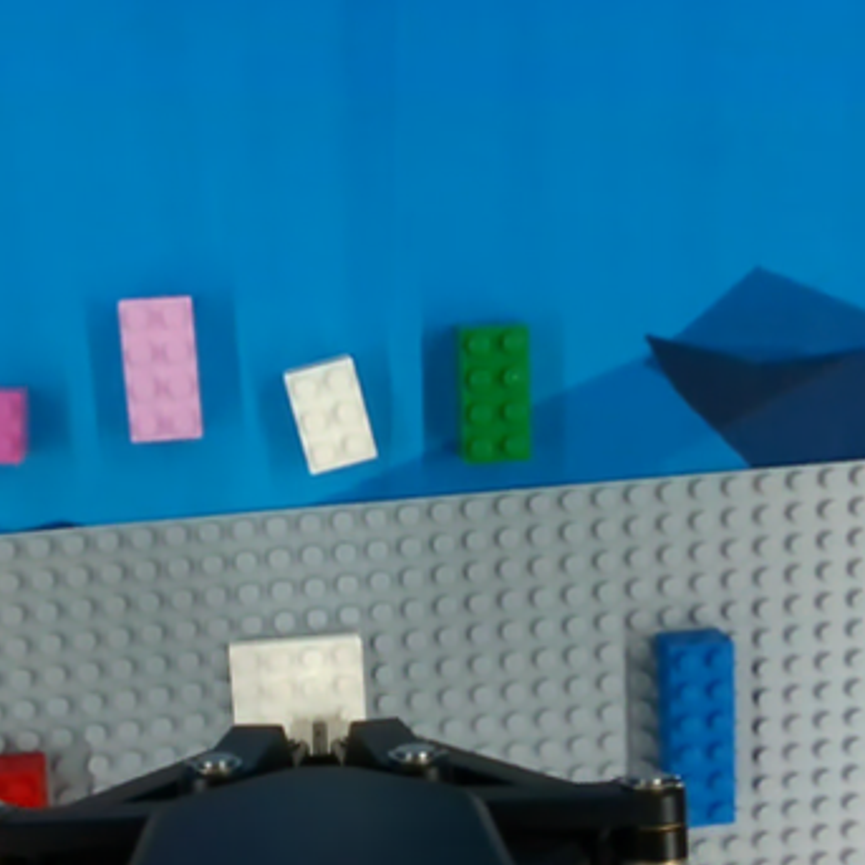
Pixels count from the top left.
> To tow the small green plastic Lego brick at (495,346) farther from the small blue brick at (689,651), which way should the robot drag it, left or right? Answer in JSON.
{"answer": "left"}
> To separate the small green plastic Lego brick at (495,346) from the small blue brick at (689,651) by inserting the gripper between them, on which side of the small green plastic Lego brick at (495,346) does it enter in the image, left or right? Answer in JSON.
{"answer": "right"}
